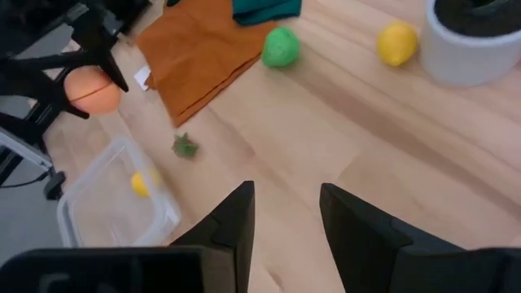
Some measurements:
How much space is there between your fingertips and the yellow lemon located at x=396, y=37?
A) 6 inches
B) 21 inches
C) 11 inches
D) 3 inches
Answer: C
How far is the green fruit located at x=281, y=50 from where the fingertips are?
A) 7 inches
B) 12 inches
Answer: B
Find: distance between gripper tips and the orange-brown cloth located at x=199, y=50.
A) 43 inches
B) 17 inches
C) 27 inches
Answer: B
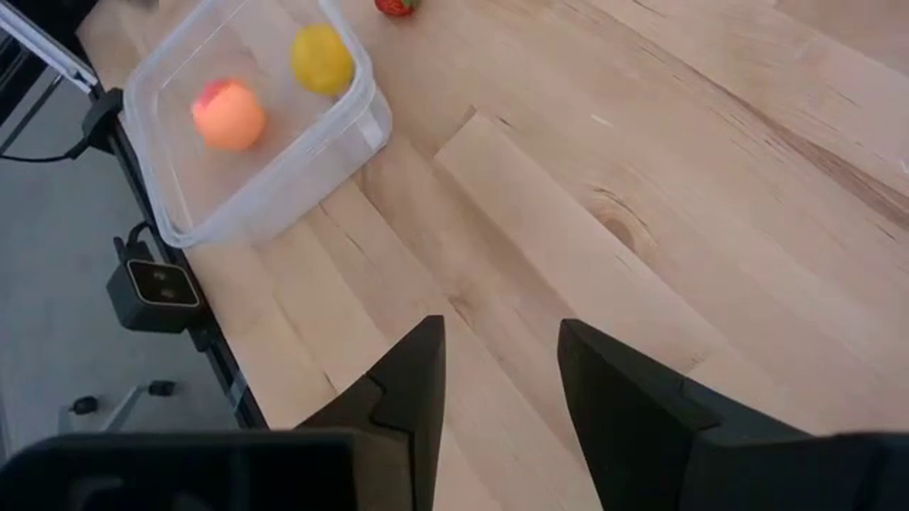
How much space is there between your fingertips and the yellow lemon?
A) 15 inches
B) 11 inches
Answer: B
